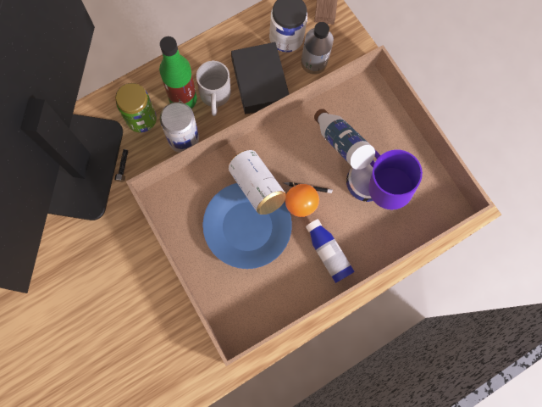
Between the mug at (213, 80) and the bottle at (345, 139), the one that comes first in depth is the bottle.
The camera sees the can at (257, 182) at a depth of 106.3 centimeters.
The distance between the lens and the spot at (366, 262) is 113.4 centimeters.
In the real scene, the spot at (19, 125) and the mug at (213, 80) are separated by 45.9 centimeters, point to point.
